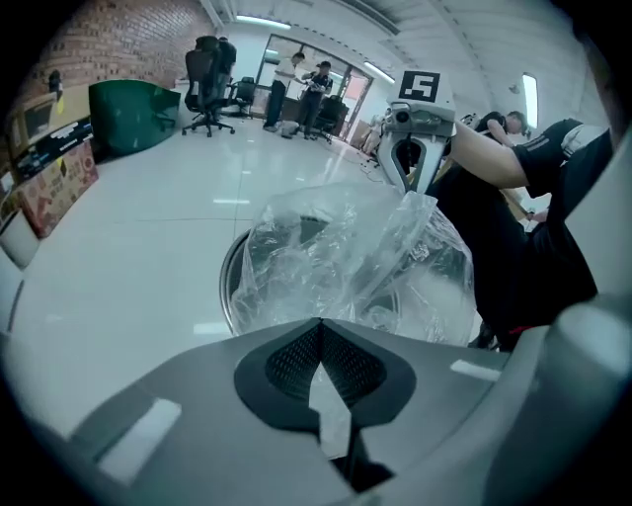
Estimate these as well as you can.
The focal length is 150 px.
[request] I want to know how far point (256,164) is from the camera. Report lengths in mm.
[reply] Point (256,164) appears at a camera distance of 1046 mm.
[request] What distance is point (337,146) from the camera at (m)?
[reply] Seen from the camera, point (337,146) lies at a depth of 3.079 m.
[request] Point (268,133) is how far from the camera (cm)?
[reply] Looking through the camera, point (268,133) is about 198.5 cm away.
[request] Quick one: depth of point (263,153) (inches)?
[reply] The range from the camera to point (263,153) is 49.6 in.
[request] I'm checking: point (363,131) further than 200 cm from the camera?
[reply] yes
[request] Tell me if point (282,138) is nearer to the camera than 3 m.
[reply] yes
